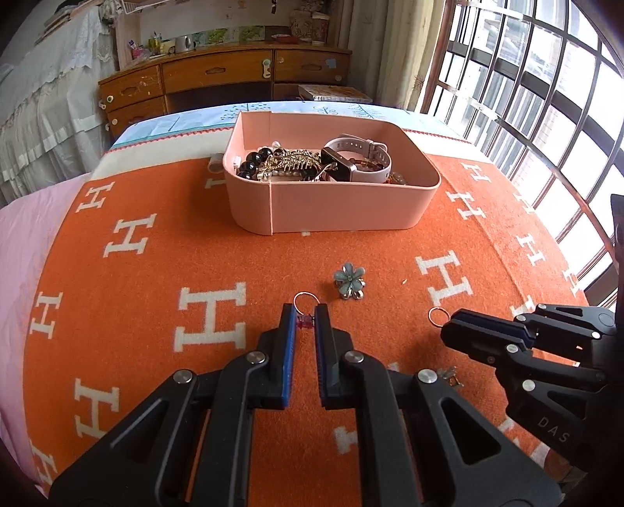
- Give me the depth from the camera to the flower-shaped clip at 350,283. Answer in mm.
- approx. 148 mm
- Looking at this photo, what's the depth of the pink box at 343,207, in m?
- approx. 0.168 m
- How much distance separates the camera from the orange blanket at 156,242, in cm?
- approx. 16.7 cm
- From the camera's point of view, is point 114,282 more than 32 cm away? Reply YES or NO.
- NO
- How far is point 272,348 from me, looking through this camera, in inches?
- approx. 3.5 in
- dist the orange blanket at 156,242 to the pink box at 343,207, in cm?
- approx. 15.0 cm
